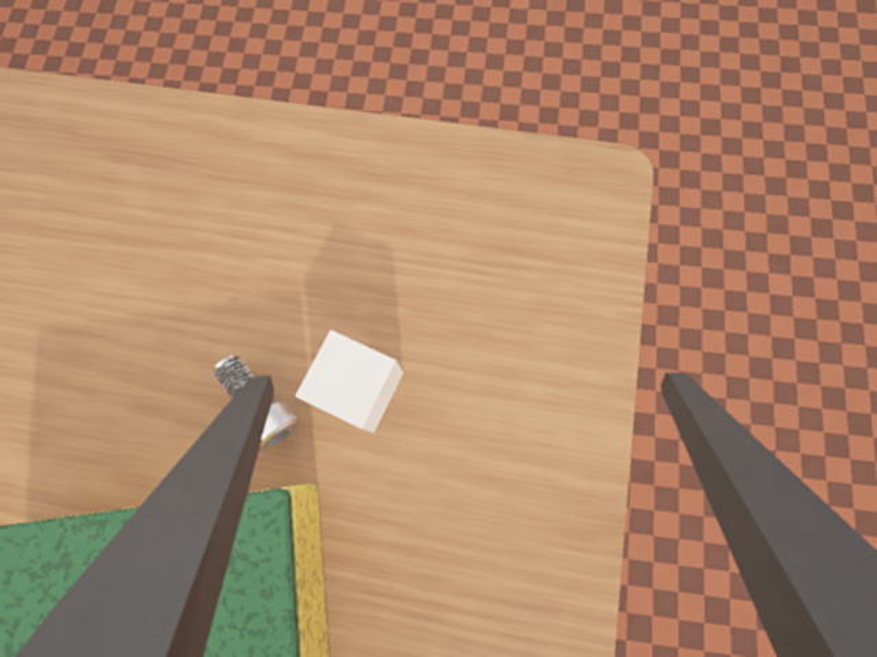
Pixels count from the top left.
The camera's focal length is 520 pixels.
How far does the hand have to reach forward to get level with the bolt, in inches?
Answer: 1.8in
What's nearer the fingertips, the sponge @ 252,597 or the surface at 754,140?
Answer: The sponge @ 252,597
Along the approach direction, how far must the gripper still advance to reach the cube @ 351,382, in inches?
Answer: 1.8in
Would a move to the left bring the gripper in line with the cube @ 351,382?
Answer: Yes
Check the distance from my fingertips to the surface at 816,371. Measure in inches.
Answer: 6.4in
